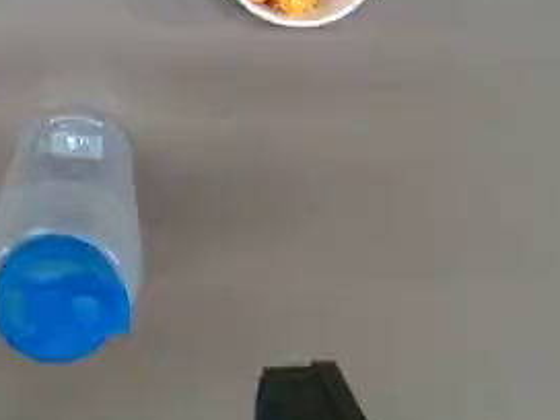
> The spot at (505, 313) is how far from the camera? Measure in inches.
28.3
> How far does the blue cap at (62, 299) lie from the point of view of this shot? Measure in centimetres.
36.4
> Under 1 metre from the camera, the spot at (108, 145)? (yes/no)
yes
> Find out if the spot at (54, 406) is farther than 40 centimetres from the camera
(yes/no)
yes
